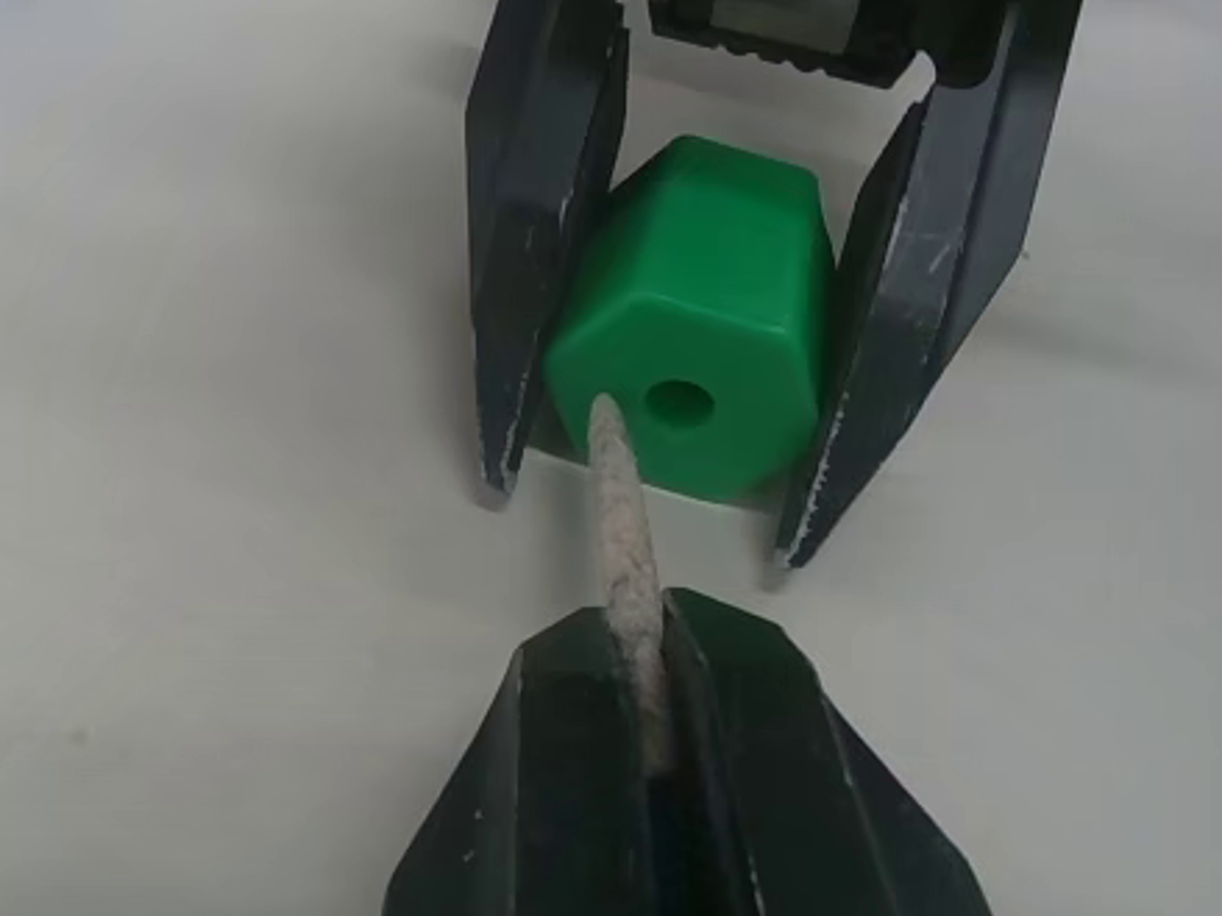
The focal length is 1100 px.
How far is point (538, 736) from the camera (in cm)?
7.0
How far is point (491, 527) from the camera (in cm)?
12.8
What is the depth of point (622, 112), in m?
0.136
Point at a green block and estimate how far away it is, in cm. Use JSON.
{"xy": [691, 321], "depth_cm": 11.5}
